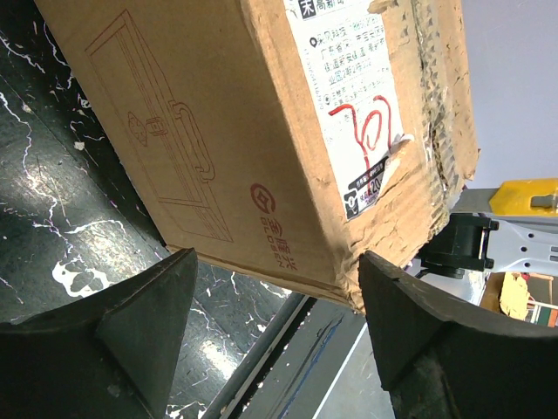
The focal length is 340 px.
State whether the gripper appears to the left or right of the label in the photo.
A) left
B) right
A)

Assuming the fingertips can cover 100 millimeters in a straight line, is the box at (291, 137) close enough for them to reach?
A) Yes
B) No
A)

To get to the label, does the box at (291, 137) need to travel up or down in the frame?
A) down
B) up
B)

